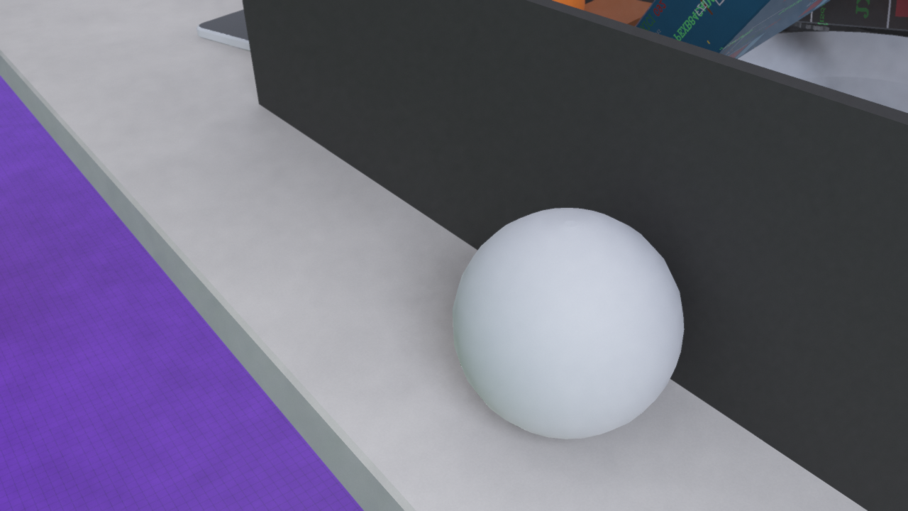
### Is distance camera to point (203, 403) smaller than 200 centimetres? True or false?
true

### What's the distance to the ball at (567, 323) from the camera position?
approx. 25 centimetres

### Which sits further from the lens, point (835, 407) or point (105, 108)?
point (105, 108)

